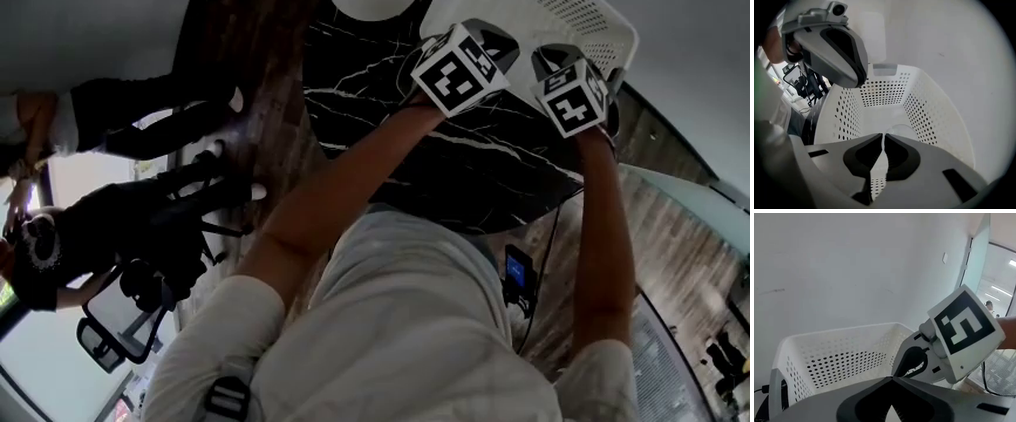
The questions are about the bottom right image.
Give the depth of the basket at (839, 357) relative to the camera. In millimeters, please. Number only. 248
Please tell me whether pixel (835, 368) or pixel (810, 350) is farther from the camera. pixel (835, 368)
What's the distance to pixel (959, 335) from the camera position, in millimeters? Number only. 79
